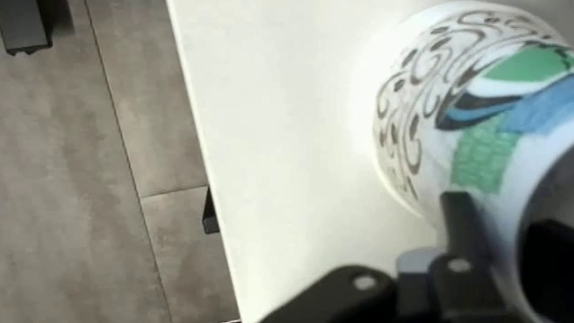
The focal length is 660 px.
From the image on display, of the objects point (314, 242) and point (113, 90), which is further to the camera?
point (113, 90)

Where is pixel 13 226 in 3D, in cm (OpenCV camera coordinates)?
(-46.1, 11.2, 120.7)

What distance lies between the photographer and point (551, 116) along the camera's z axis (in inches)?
6.02

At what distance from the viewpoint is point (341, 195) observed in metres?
0.283

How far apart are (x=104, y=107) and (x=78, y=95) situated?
0.144 ft

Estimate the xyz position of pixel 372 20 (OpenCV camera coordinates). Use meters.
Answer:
(0.034, -0.056, 0.260)

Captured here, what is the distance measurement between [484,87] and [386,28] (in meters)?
0.088

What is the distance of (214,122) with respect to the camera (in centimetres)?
27.0

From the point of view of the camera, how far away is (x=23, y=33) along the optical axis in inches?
40.86

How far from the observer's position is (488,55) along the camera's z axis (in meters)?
0.193

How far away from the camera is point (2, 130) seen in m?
1.151

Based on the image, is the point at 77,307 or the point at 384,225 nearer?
the point at 384,225

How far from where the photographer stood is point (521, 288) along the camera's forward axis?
0.516 ft

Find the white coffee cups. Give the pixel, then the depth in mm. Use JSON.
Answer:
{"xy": [515, 117], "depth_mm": 162}

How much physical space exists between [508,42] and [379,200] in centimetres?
10.7

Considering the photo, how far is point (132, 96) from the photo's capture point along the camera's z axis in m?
1.142

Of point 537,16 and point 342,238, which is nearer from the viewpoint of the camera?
point 537,16

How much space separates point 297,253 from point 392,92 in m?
0.089
